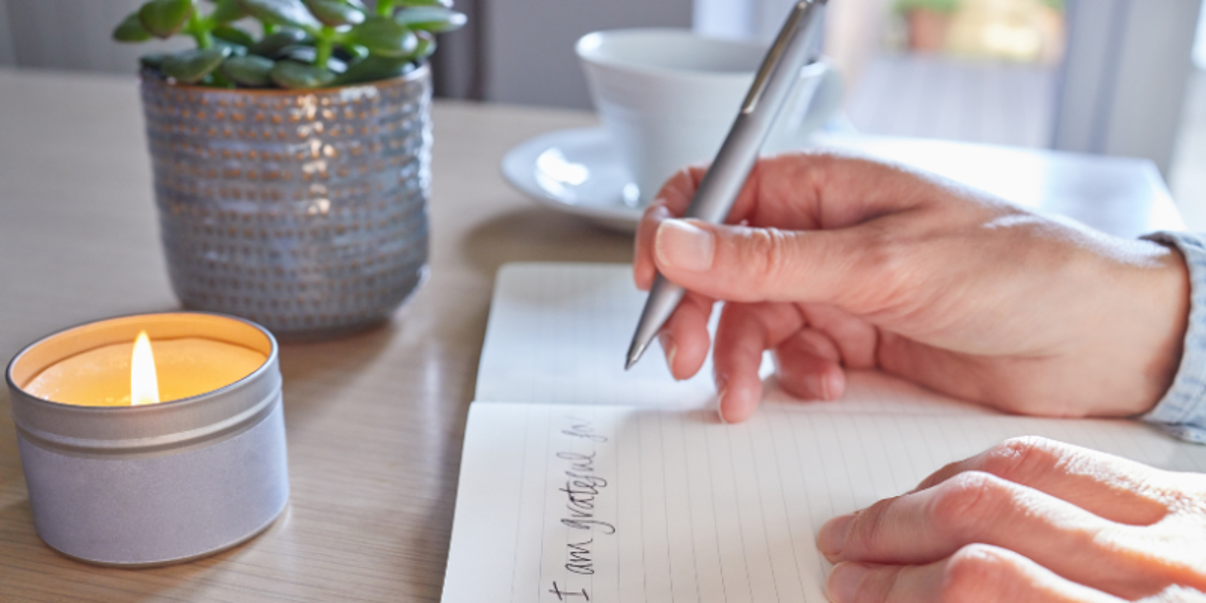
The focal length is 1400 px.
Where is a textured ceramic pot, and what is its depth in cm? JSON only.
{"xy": [293, 199], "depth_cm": 40.9}
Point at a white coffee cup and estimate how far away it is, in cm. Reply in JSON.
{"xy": [688, 98], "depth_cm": 50.1}
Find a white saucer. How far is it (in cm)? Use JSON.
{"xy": [576, 177], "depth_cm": 57.5}
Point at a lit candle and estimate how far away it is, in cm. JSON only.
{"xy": [165, 371], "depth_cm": 35.1}
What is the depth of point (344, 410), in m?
0.396
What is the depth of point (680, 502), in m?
0.344
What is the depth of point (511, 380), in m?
0.404
